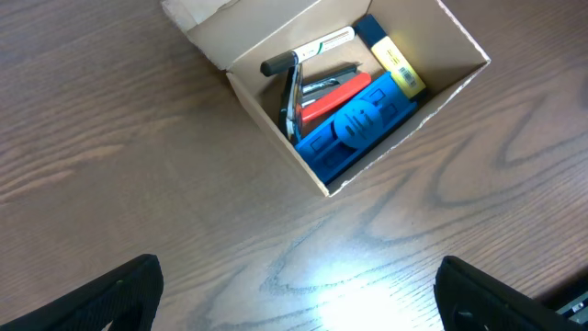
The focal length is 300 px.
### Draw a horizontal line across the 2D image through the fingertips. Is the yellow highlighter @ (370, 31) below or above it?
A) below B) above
B) above

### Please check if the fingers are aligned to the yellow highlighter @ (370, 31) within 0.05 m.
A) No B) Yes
A) No

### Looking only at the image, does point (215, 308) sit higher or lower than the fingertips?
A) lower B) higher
A) lower

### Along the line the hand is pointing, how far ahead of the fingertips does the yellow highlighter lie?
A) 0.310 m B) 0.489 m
A) 0.310 m

